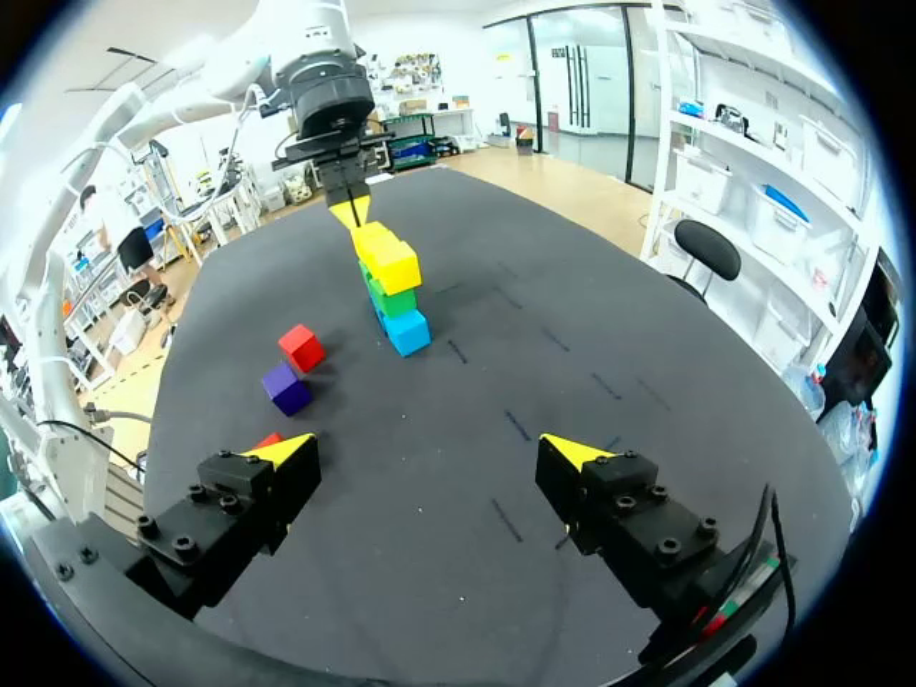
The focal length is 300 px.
Turn the image a quarter turn counterclockwise. Which of the purple cube near [284, 387] or the yellow cube near [395, 268] would then be further left?
the yellow cube
Pulling a blind down over this picture from the top, which disappears first: the yellow cube near [395, 268] or the purple cube near [284, 387]?
the yellow cube
